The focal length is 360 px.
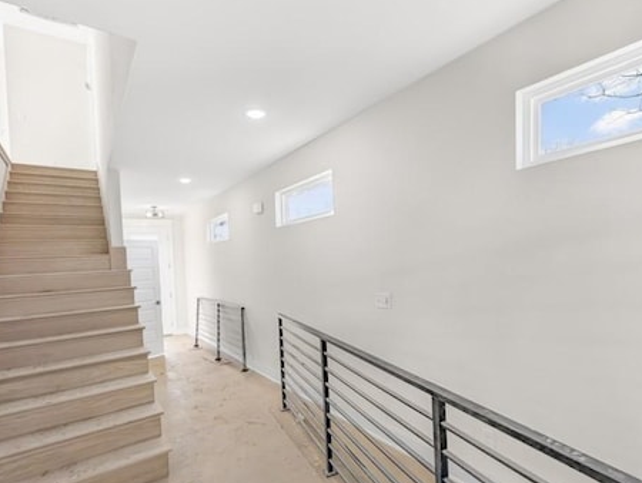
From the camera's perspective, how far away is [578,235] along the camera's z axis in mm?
1482

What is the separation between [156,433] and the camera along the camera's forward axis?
2383 mm

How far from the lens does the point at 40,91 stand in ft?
17.5

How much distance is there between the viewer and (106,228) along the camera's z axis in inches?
158

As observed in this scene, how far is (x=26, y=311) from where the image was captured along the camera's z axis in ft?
9.09

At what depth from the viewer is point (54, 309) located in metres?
2.87

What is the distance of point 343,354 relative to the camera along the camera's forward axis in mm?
3033

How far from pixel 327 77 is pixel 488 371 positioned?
1875 mm

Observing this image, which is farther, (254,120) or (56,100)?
(56,100)

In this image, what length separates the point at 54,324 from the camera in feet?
9.00

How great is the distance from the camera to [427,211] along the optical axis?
218 centimetres

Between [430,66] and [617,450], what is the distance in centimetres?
205

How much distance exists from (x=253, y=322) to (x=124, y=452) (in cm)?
241

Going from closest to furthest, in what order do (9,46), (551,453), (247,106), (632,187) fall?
(551,453) < (632,187) < (247,106) < (9,46)

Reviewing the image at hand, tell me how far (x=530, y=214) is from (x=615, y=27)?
767mm

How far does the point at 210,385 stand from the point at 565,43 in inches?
165

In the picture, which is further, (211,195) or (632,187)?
(211,195)

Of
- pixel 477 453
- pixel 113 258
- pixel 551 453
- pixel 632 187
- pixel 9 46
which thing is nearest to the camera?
pixel 551 453

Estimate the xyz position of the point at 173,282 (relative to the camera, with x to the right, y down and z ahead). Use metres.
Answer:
(-2.92, 0.86, 7.36)

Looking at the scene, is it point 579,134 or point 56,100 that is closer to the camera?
point 579,134

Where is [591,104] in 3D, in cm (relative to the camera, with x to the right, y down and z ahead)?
(116, -58, 153)

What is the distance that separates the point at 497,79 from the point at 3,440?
333 centimetres

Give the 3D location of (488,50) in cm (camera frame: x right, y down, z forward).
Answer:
(85, -95, 185)
